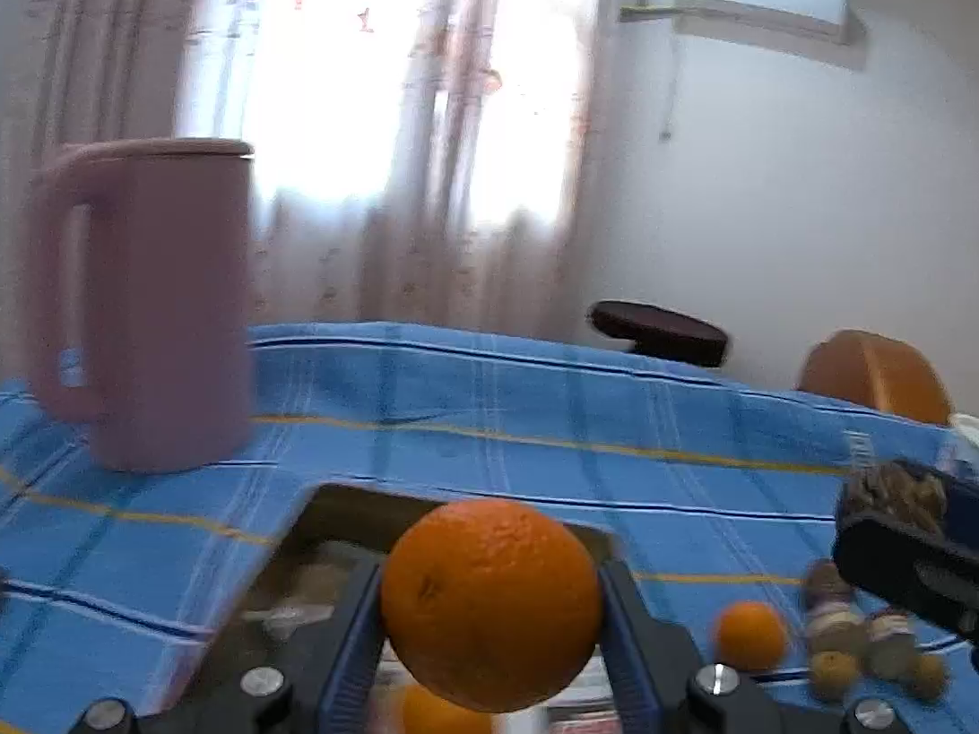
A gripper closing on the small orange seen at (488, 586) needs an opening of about 4.4 cm.
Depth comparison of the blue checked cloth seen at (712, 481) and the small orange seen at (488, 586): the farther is the blue checked cloth.
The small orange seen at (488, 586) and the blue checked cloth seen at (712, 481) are 36.6 cm apart.
